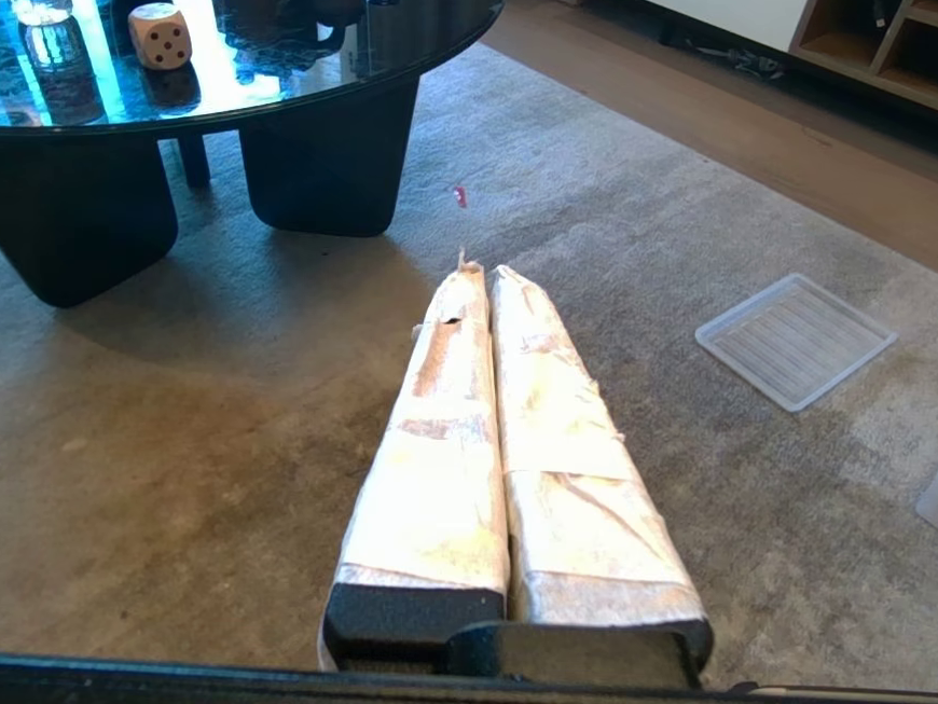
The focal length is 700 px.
- Before I pick it up, is the die at (x=157, y=26) wider than 90mm? (yes/no)
- No
- At what distance from the camera does the die at (x=157, y=26) appear?
- 679mm
